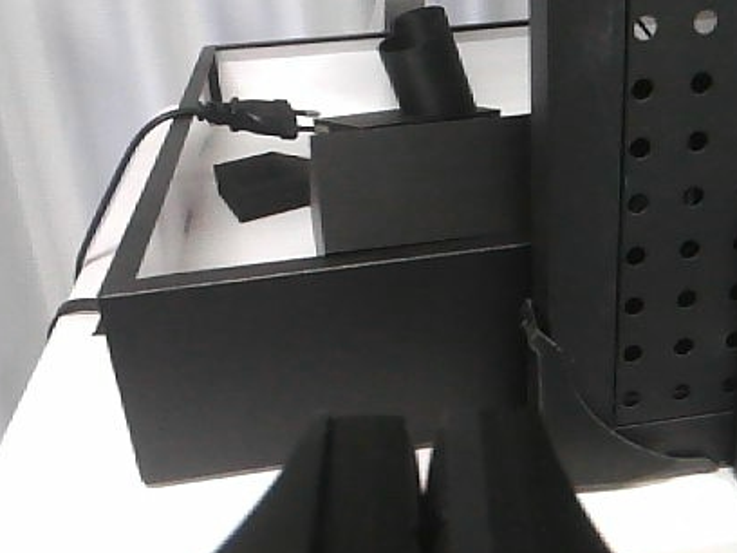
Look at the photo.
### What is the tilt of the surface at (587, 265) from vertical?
Approx. 5 deg

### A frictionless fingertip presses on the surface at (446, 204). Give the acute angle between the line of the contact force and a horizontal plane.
Approx. 38 deg

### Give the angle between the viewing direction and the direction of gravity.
Approx. 60 deg

